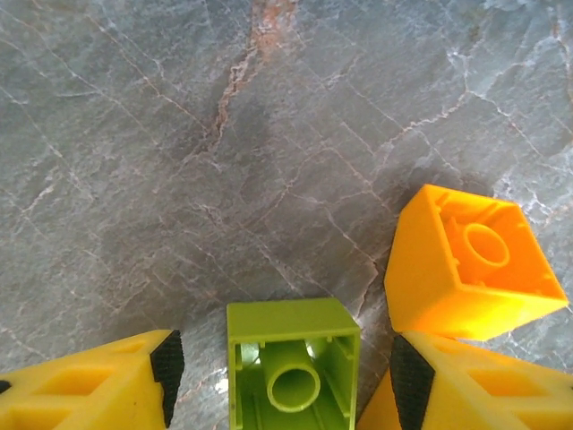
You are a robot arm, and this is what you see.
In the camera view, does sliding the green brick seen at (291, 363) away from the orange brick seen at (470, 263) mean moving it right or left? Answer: Left
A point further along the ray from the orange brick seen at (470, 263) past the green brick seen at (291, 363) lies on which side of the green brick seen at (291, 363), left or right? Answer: Left
